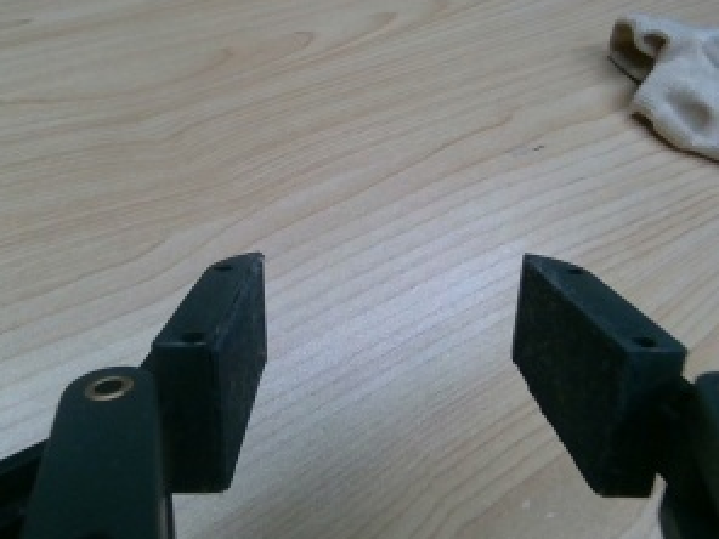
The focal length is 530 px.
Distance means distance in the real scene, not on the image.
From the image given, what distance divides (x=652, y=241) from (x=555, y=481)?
106mm

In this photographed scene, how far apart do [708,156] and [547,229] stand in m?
0.10

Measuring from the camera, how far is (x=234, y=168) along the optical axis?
19.8 cm

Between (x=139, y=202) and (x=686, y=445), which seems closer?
(x=686, y=445)

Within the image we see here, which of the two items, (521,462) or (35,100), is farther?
(35,100)

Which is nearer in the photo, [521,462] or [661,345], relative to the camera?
[661,345]

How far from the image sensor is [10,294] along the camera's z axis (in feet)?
0.51

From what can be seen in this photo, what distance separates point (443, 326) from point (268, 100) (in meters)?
0.12

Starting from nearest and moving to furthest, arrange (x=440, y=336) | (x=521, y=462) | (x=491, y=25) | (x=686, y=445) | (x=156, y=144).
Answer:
(x=686, y=445) → (x=521, y=462) → (x=440, y=336) → (x=156, y=144) → (x=491, y=25)

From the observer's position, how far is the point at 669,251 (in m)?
0.20

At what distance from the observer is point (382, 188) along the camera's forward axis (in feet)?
0.66

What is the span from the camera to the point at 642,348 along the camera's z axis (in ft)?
0.23

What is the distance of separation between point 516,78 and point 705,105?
0.08m

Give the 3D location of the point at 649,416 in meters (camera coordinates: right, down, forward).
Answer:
(0.039, 0.020, 0.072)

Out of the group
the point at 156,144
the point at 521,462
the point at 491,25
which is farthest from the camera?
the point at 491,25

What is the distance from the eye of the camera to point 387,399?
151 millimetres

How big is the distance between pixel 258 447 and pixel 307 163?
110 millimetres

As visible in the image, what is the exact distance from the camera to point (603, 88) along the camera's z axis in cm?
25.9

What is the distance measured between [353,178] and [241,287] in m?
0.12

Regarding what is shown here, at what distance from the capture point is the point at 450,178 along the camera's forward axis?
0.21 meters

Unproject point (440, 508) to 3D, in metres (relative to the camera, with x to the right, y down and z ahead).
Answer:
(0.021, 0.061, 0.135)

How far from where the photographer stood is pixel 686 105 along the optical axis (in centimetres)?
23.6

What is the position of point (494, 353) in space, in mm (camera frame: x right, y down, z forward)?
(41, 26, 164)
